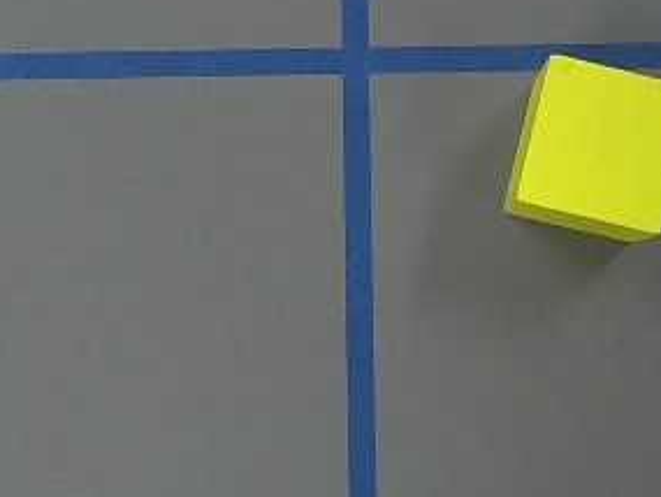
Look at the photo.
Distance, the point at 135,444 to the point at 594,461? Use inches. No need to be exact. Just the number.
7

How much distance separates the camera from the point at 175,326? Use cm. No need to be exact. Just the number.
40

